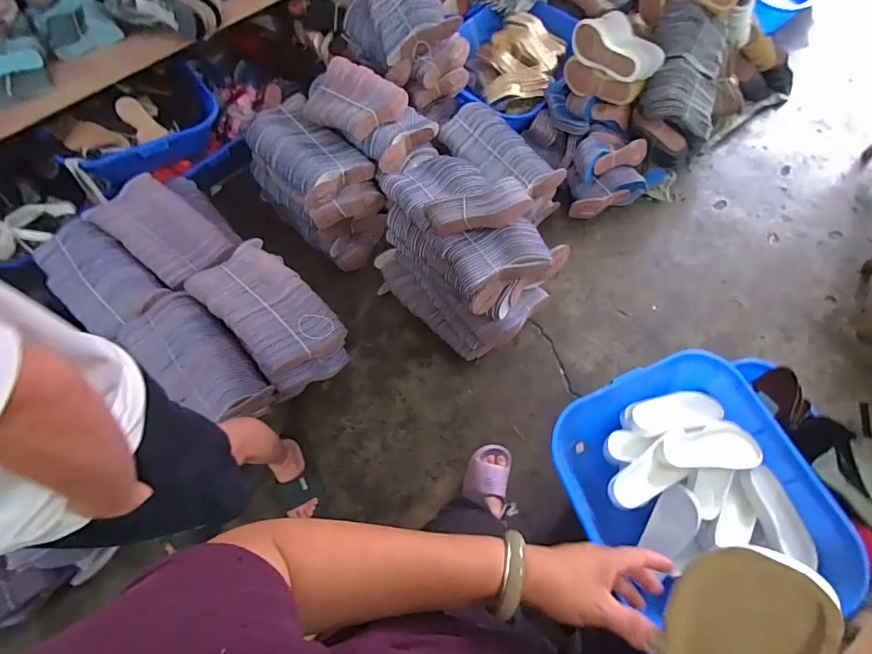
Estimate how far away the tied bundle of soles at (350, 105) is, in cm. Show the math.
Endpoints: (317, 76), (402, 118)
Physical size ≈ 29.0 cm
Size in pixels = √((402 − 317)² + (118 − 76)²) = 95 px
Focal length ≈ 470 px
Depth = focal length × physical size ÷ size in pixels = 470 × 29.0 ÷ 95 = 143.5 cm
